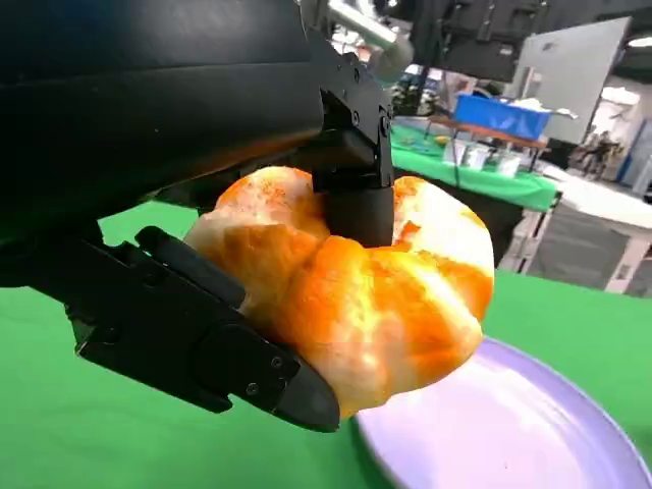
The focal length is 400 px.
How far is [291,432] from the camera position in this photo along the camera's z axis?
0.822 ft

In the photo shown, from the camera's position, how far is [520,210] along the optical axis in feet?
3.421

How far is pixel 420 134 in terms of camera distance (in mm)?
1392

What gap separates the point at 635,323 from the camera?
523 mm

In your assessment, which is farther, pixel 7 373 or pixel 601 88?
pixel 601 88

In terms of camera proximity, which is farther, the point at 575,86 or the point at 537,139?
the point at 575,86

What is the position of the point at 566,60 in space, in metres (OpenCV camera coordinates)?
(0.818, -0.649, 1.380)

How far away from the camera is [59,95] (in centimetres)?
5.4

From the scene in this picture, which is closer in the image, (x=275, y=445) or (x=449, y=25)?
(x=275, y=445)

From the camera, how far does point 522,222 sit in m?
1.057

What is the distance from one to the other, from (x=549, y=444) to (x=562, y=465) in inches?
0.65

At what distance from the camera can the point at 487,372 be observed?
0.338m

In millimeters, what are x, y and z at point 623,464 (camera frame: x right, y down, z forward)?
(192, 144, 261)

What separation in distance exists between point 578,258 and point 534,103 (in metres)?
2.568

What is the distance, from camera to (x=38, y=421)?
0.220m

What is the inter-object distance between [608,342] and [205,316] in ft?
1.679

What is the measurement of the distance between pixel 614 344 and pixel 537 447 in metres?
0.257
